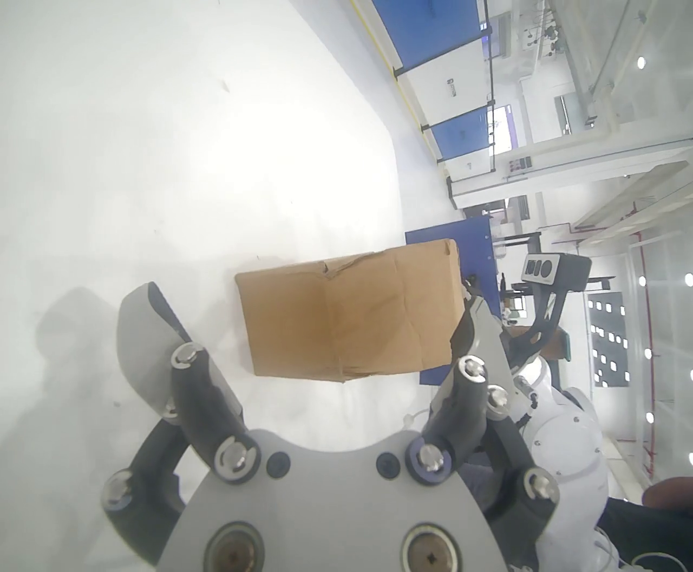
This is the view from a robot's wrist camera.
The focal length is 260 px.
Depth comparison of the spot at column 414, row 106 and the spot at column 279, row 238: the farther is the spot at column 414, row 106.
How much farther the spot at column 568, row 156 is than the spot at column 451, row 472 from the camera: four hundred sixteen centimetres.
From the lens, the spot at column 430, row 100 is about three hundred forty-seven centimetres away.
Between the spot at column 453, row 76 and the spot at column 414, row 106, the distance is sixty-five centimetres.
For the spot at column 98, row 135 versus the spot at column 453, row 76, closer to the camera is the spot at column 98, row 135.
